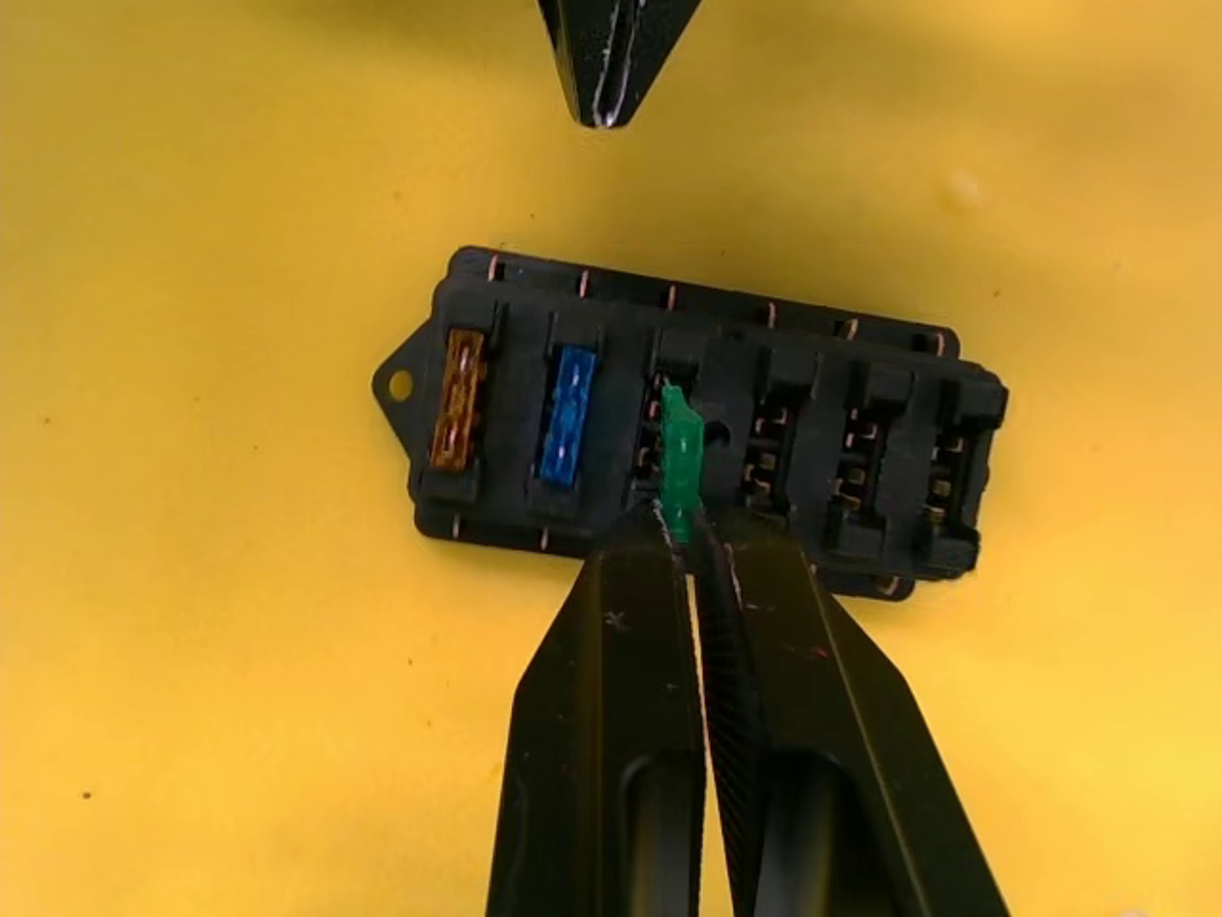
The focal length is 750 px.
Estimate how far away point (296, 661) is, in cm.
13.8
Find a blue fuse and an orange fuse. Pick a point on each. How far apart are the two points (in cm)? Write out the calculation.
Blue fuse: pixel (564, 413), depth: about 11.5 cm
Orange fuse: pixel (461, 398), depth: about 11.4 cm
Offset in the image plane: about 1.6 cm
Depth offset = 11.5 - 11.4 = 0.1 cm
Distance = sqrt(offset in the image plane^2 + depth offset^2) = sqrt(1.6^2 + 0.1^2) = 1.6 cm
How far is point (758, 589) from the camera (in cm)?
7.2
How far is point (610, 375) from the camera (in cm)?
12.0
